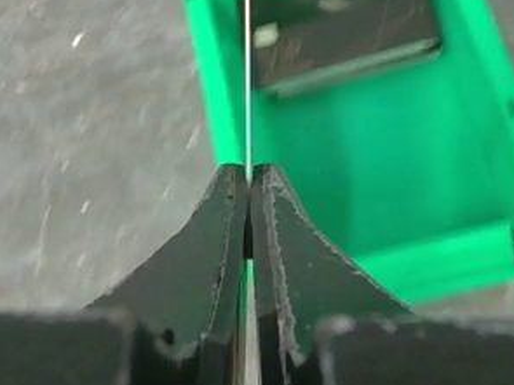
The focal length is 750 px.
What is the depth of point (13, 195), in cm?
40.2
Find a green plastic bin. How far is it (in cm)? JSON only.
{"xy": [406, 147], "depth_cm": 35.7}
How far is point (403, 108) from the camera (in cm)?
36.5
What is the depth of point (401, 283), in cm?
30.5
